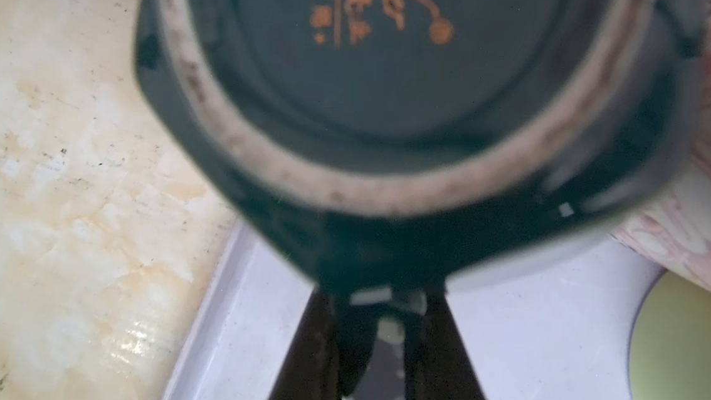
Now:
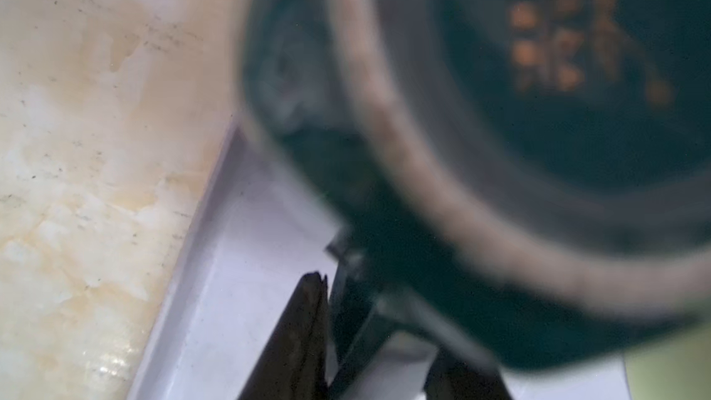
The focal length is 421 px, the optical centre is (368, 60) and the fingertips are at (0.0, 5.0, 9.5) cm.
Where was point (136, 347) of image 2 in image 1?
[181, 323]
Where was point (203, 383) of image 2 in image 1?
[239, 360]
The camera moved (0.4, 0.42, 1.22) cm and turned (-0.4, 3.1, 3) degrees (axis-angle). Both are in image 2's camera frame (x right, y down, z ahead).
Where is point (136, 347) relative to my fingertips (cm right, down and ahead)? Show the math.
Same point in image 1: (181, 323)
Lens distortion: small
Corrected for the turn = (181, 323) rotated by (0.4, -3.1, -3) degrees = (168, 336)
Parallax in x = 168 - 136 = 32 px
Pixels from centre = 168 - 368 = -200 px
Depth = (focal length * move right - pixels from centre * move ahead) / parallax = (421 * 0.4 - (-200) * 1.22) / 32 = (168.4 - (-244)) / 32 = 412.4 / 32 = 12.9 cm
Right of the camera: about -7.1 cm
Down from the camera: about 8.3 cm
From the fingertips = (right, down, depth) - fingertips = (-7.1, 8.3, 12.9) - (0.0, 5.0, 9.5) = (-7.1, 3.3, 3.4) cm
Between the fingers? no
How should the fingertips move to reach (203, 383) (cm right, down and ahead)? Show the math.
Same point in image 1: (239, 360)
Lens distortion: small
Corrected for the turn = (239, 360) rotated by (0.4, -3.1, -3) degrees = (231, 368)
Parallax in x = 231 - 203 = 28 px
Pixels from centre = 231 - 368 = -137 px
Depth = (focal length * move right - pixels from centre * move ahead) / parallax = (421 * 0.4 - (-137) * 1.22) / 28 = (168.4 - (-167.14)) / 28 = 335.54 / 28 = 12.0 cm
Right of the camera: about -4.7 cm
Down from the camera: about 8.6 cm
From the fingertips = (right, down, depth) - fingertips = (-4.7, 8.6, 12.0) - (0.0, 5.0, 9.5) = (-4.7, 3.6, 2.5) cm
Between the fingers? no
